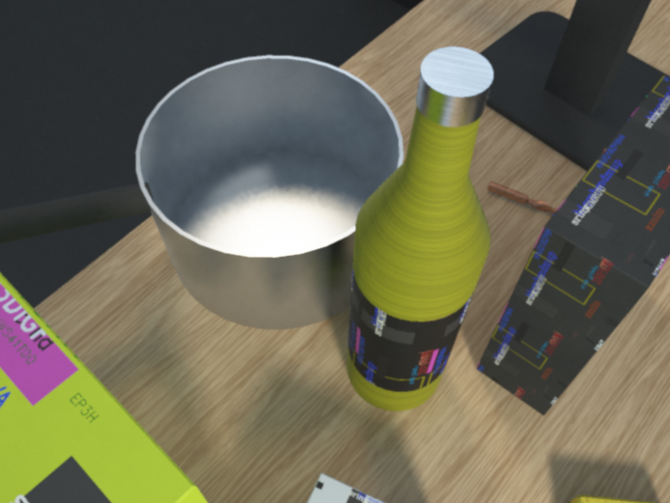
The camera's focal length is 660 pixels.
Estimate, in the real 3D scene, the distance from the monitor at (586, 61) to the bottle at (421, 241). approx. 39.5 cm
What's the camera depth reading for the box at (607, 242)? approx. 35.4 cm
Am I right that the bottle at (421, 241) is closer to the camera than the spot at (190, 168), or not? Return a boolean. true
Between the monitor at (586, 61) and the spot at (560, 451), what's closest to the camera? the spot at (560, 451)
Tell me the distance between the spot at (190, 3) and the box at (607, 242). approx. 180.6 cm
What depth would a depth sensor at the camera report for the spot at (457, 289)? approx. 35.6 cm
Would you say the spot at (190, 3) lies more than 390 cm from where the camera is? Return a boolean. false
